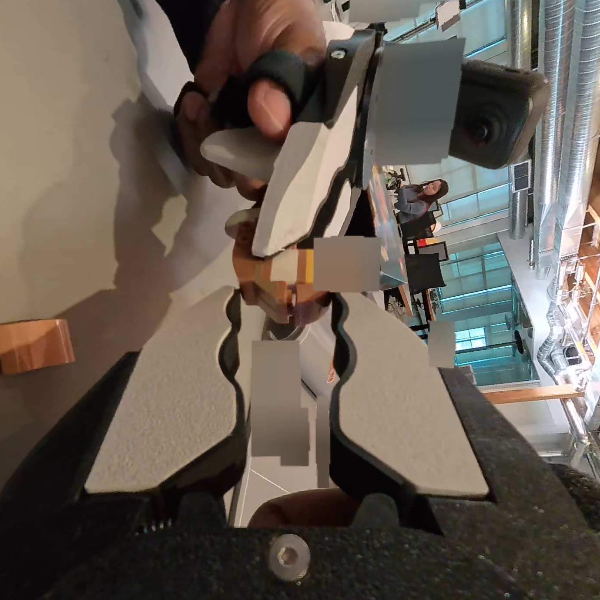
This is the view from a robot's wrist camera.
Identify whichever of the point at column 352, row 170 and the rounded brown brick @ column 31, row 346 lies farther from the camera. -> the point at column 352, row 170
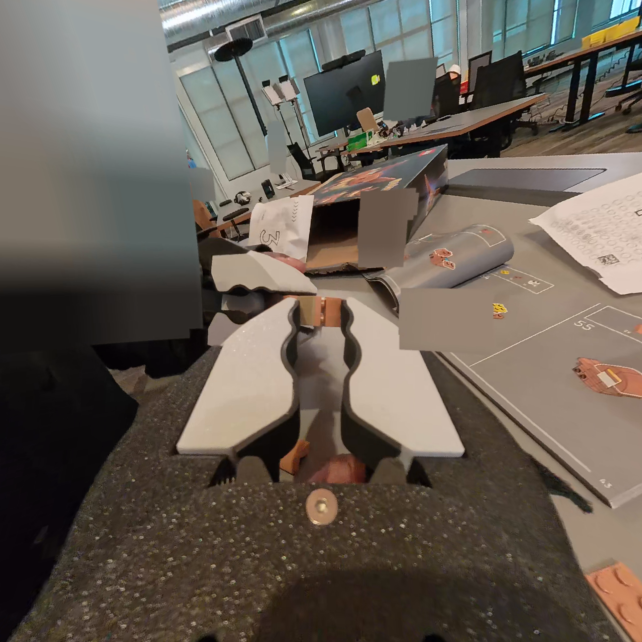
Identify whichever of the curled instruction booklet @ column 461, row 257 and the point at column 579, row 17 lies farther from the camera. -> the point at column 579, row 17
